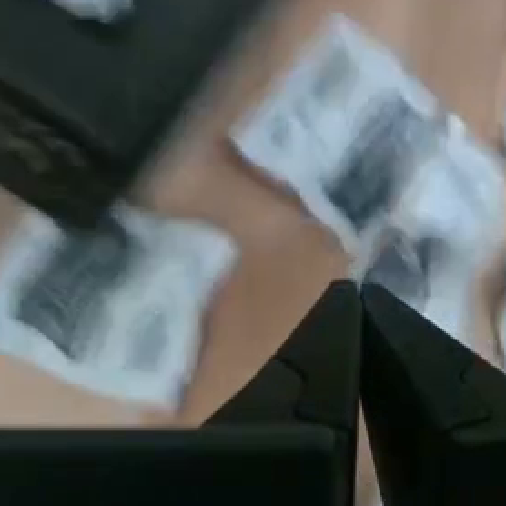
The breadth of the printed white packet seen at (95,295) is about 0.053 m.
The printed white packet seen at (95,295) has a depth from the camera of 0.149 m.
